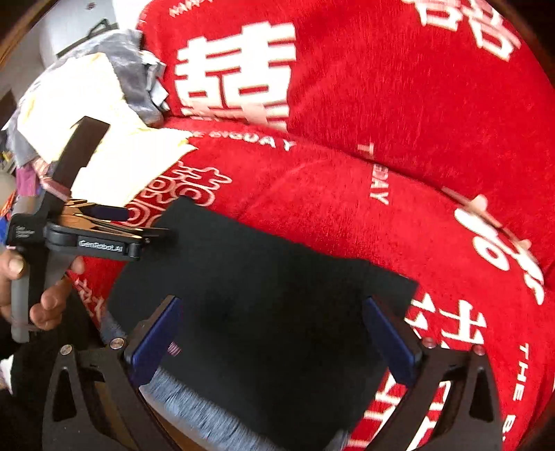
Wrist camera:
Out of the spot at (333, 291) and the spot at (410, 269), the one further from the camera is the spot at (410, 269).
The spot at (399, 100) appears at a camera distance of 254 millimeters.
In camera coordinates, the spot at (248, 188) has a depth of 365 millimeters.
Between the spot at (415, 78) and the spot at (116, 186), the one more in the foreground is the spot at (415, 78).
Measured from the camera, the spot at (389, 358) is 74 millimeters away.
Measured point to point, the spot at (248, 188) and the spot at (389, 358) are 336 millimeters apart.
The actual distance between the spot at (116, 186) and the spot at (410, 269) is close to 535 millimeters.
